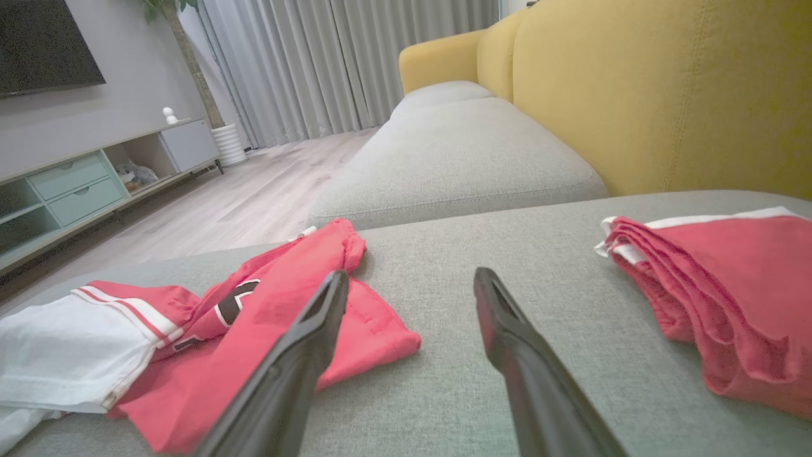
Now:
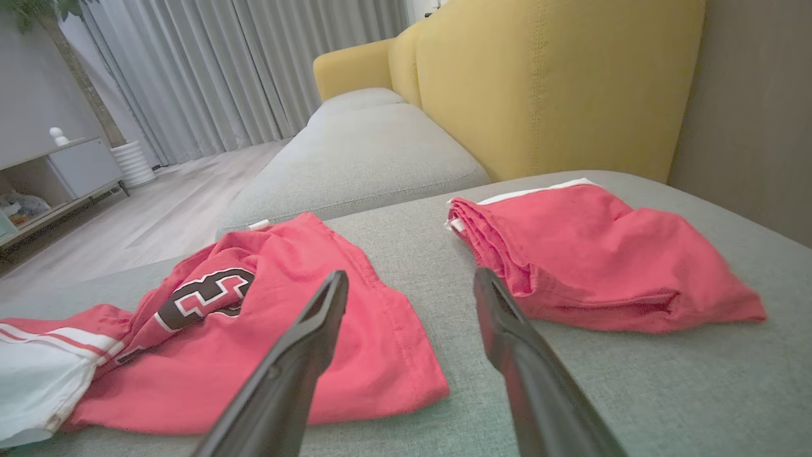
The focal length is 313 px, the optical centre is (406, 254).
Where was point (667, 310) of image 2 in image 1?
out of view
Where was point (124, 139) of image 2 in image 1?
[223, 122]
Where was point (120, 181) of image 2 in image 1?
[217, 160]
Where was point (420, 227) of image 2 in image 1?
[551, 244]
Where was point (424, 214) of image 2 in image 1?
[551, 228]
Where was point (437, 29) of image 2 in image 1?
[545, 17]
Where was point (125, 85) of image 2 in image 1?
[227, 72]
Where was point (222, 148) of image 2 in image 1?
[306, 136]
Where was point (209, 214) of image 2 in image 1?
[291, 197]
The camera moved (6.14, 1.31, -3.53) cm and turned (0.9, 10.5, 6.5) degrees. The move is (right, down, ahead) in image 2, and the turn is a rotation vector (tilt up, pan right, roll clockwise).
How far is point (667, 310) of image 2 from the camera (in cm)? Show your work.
Same point in image 1: out of view, so can't triangulate
Depth by eye ≈ 17.5 cm
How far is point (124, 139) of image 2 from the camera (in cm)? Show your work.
Same point in image 1: (223, 122)
Lens distortion: too large to triangulate
Depth by eye ≈ 263.0 cm
